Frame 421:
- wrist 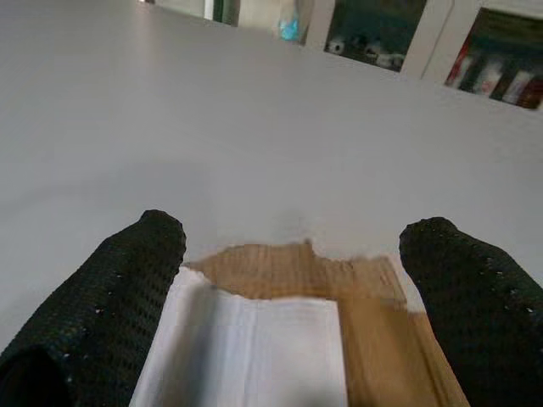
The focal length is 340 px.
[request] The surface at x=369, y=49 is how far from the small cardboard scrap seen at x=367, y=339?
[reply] 98.8 centimeters
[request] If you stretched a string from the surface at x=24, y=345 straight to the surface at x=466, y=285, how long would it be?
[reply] 8.2 centimeters
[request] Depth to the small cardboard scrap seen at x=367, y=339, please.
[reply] 12.8 centimeters
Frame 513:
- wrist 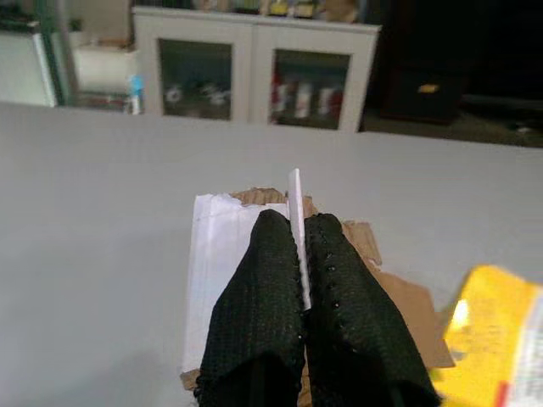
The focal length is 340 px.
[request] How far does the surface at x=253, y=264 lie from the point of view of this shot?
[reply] 7.2 centimeters
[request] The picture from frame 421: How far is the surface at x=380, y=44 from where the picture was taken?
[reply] 94.5 centimeters
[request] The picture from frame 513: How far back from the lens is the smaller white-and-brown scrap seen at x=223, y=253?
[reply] 13.0 centimeters
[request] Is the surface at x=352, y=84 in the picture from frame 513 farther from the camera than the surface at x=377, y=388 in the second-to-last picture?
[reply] yes
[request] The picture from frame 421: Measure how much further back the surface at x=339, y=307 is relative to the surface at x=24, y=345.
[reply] 8.7 centimeters
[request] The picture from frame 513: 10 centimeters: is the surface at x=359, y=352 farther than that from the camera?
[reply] no
